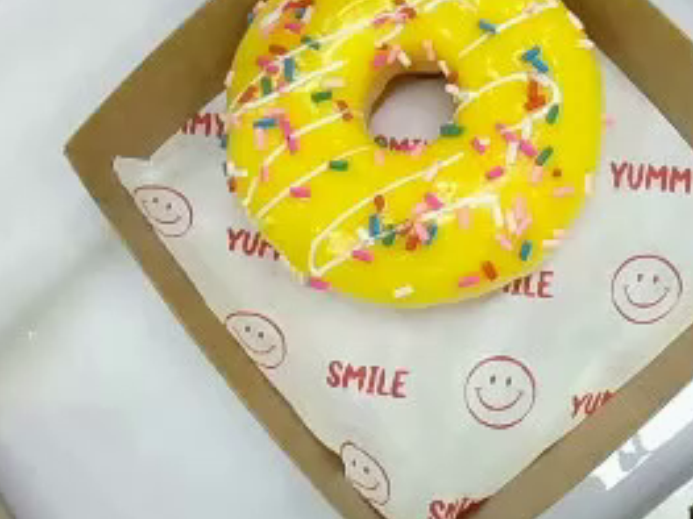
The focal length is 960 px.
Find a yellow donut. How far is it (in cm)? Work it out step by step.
Pixel: (433, 225)
Endpoints: (227, 117), (599, 117)
Size in pixels = 599 - 227 = 372 px
Physical size ≈ 8.8 cm
Distance from the camera = focal length × physical size / size in pixels = 960 × 8.8 / 372 = 22.7 cm
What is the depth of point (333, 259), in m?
0.217
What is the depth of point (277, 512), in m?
0.240
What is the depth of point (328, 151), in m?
0.217
